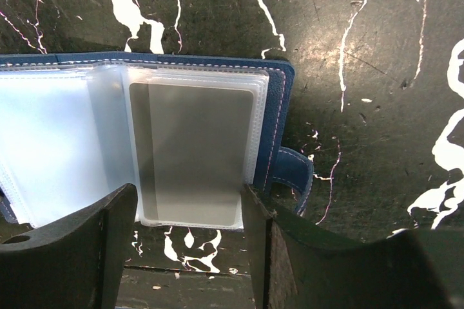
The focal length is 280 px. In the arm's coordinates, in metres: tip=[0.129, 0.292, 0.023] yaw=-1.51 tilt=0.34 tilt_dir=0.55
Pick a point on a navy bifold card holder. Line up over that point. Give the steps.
Navy bifold card holder: pixel (69, 125)
Spot straight below the gripper: (187, 189)
Offset right in the picture ≈ -0.052 m
Offset up in the picture ≈ 0.039 m
Picture right, in the arm's axes = (cos(yaw), sin(yaw)) = (cos(-1.51), sin(-1.51)) = (0.061, -0.998)
Picture up, in the arm's axes = (-sin(yaw), cos(yaw)) = (0.998, 0.061)
Move = offset right × picture right + offset up × picture up = -0.052 × (0.061, -0.998) + 0.039 × (0.998, 0.061) = (0.036, 0.054) m
Target = tip + move = (0.129, 0.292) + (0.036, 0.054) = (0.165, 0.346) m
Length of the move = √(0.036² + 0.054²) = 0.065 m
Lined up before the move (within 0.02 m)? 0.065 ≥ 0.02, so no
